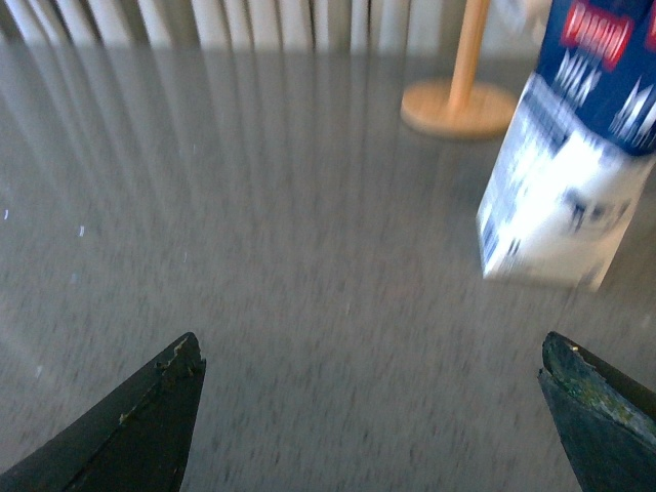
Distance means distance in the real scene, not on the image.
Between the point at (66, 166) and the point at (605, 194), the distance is forty-four centimetres.
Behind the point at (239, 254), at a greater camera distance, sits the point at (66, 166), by ten centimetres.
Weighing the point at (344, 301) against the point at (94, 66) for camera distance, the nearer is the point at (344, 301).
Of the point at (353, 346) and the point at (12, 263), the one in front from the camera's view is the point at (353, 346).
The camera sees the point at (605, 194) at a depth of twenty centimetres.
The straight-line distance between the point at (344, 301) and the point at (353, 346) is three centimetres.
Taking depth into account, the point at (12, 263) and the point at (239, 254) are sixteen centimetres apart.
